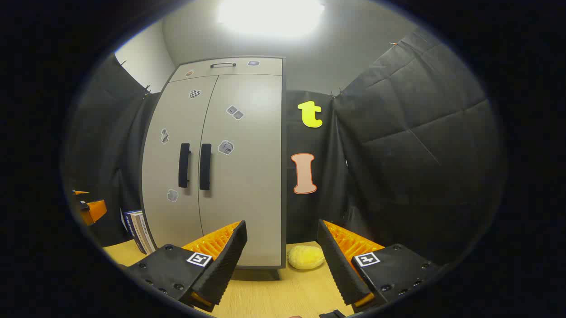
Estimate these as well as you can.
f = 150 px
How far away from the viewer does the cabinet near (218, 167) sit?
I'd say 39.6 cm.
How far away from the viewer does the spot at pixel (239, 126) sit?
I'd say 42.5 cm.
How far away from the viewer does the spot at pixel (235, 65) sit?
I'd say 48.0 cm.
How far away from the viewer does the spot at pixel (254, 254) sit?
I'd say 36.7 cm.
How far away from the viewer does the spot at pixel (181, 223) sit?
I'd say 35.0 cm.
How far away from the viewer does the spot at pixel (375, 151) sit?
I'd say 60.5 cm.
